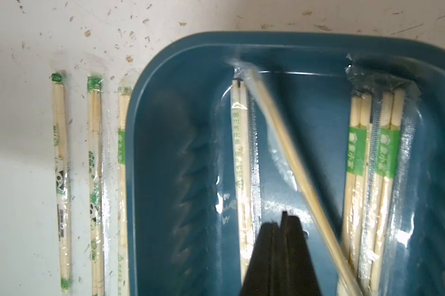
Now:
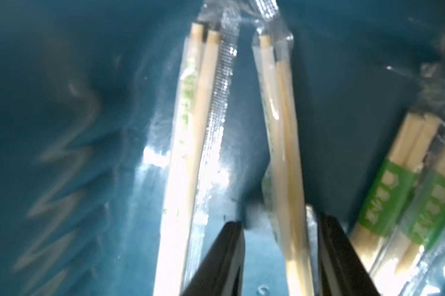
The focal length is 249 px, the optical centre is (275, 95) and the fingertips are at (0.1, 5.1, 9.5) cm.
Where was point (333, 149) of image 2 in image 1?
[319, 133]
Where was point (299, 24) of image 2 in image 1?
[281, 64]
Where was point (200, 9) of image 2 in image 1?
[234, 72]
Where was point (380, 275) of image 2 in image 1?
[373, 205]
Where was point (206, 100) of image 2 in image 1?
[245, 115]
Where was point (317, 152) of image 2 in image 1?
[311, 137]
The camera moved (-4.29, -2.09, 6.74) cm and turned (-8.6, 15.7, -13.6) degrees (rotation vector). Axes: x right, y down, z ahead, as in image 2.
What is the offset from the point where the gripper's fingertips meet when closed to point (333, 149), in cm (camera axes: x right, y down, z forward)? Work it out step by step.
Match in image 1: (319, 133)
Lens distortion: small
With the camera's turn undone = (319, 133) rotated by (8.6, -15.7, 13.6) degrees = (245, 96)
Disparity in x = 245 - 333 = -88 px
Pixels from centre = 245 - 275 = -30 px
Depth = (focal length × move right - pixels from centre × move ahead) / disparity = (249 × (-4.29) - (-30) × 6.74) / (-88) = (-1068.21 - (-202.2)) / (-88) = -866.01 / (-88) = 9.8 cm
Right of the camera = (x - centre x) × depth / focal length = (333 - 275) × 9.8 / 249 = 2.3 cm
Down from the camera = (y - centre y) × depth / focal length = (149 - 95) × 9.8 / 249 = 2.1 cm
Offset = (right, down, depth) - fingertips = (2.3, 2.1, 9.8) - (0.1, 5.1, 9.5) = (2.2, -3.0, 0.3) cm
Would closing now pinch that exact spot? no
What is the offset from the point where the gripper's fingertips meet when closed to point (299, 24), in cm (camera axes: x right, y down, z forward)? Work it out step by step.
Match in image 1: (281, 64)
Lens distortion: small
With the camera's turn undone = (281, 64) rotated by (8.6, -15.7, 13.6) degrees = (223, 18)
Disparity in x = 223 - 299 = -76 px
Pixels from centre = 223 - 275 = -52 px
Depth = (focal length × move right - pixels from centre × move ahead) / disparity = (249 × (-4.29) - (-52) × 6.74) / (-76) = (-1068.21 - (-350.48)) / (-76) = -717.73 / (-76) = 9.4 cm
Right of the camera ≈ 0.9 cm
Down from the camera ≈ -2.5 cm
Offset = (right, down, depth) - fingertips = (0.9, -2.5, 9.4) - (0.1, 5.1, 9.5) = (0.8, -7.6, -0.1) cm
Would closing now pinch that exact spot? no
